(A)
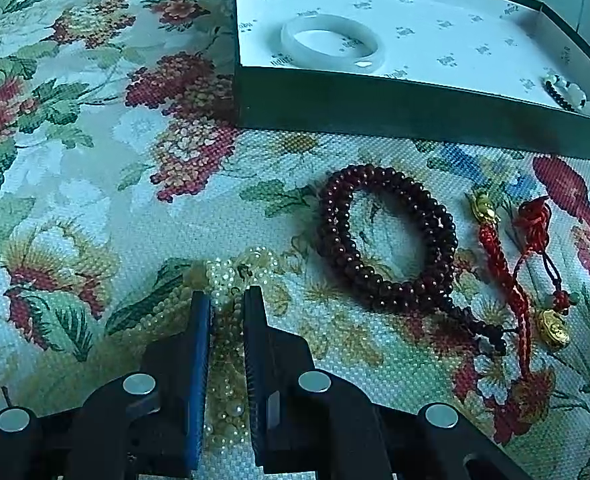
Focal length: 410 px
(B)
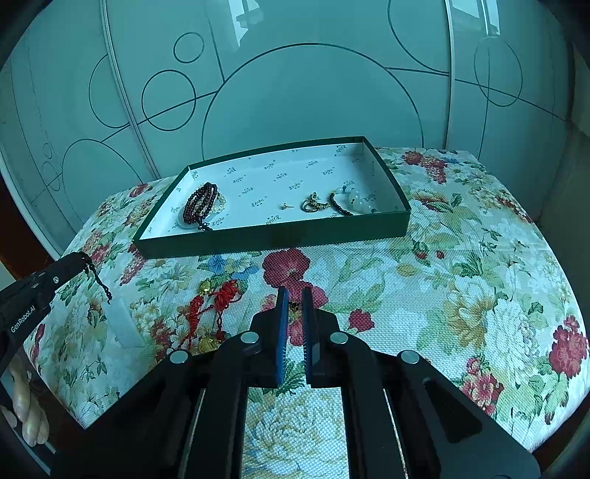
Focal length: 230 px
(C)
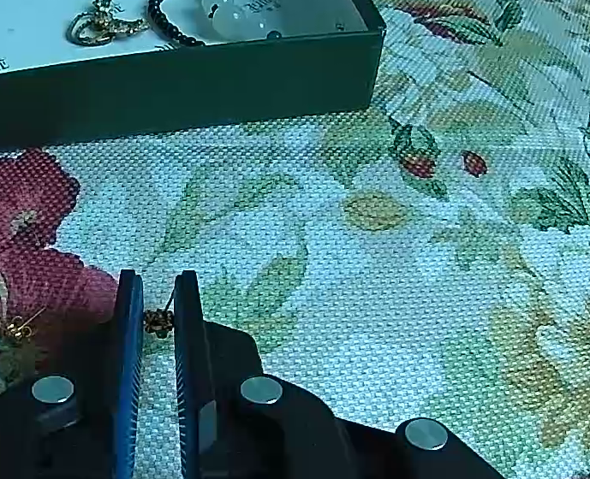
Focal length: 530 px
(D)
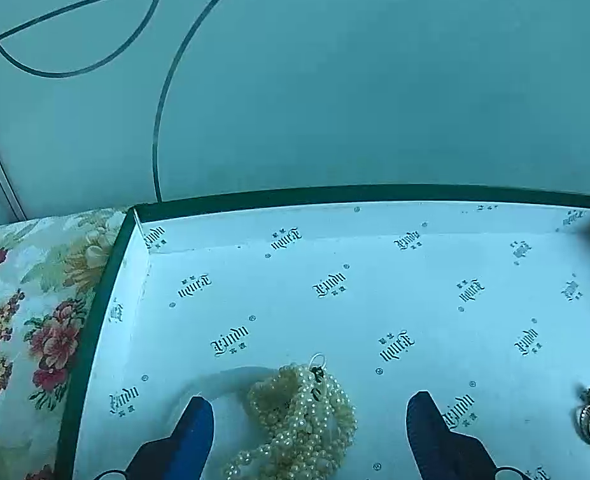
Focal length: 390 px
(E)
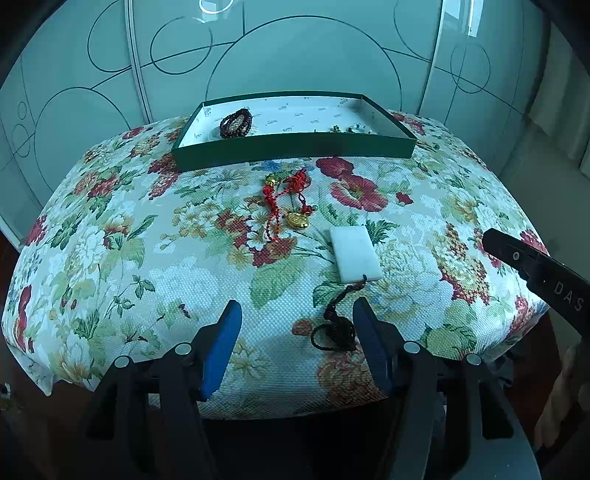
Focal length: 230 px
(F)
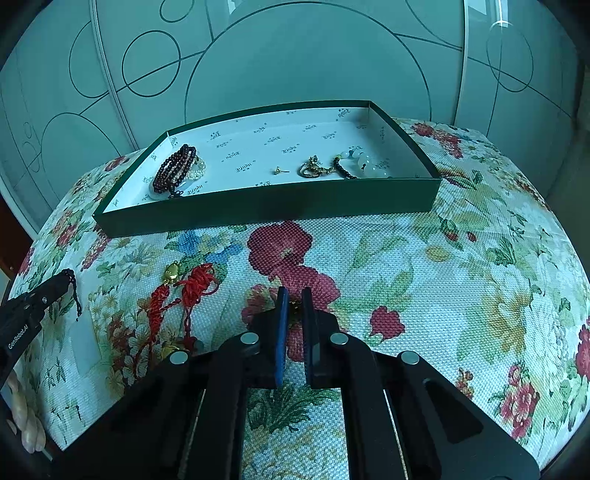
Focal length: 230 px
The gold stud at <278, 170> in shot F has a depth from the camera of twenty-three centimetres.
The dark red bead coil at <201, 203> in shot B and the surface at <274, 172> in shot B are fourteen centimetres apart.
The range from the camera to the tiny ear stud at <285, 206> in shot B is twenty-nine centimetres.
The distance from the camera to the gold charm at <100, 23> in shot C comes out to twenty centimetres.
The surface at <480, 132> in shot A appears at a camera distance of twenty-one centimetres.
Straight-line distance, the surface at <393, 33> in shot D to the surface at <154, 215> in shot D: nineteen centimetres.
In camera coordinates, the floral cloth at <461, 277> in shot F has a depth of thirteen centimetres.
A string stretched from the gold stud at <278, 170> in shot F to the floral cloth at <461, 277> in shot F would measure nineteen centimetres.
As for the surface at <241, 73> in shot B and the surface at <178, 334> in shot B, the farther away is the surface at <241, 73> in shot B.
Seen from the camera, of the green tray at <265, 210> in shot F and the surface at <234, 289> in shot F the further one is the green tray at <265, 210> in shot F.
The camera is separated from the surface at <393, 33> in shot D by twenty-three centimetres.
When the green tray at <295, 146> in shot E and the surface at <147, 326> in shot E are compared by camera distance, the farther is the green tray at <295, 146> in shot E.
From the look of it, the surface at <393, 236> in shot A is seventeen centimetres from the camera.
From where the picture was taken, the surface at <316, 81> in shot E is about forty-two centimetres away.
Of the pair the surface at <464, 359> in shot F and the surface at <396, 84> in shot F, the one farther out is the surface at <396, 84> in shot F.
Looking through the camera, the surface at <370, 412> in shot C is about thirteen centimetres away.
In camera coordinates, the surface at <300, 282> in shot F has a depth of fourteen centimetres.
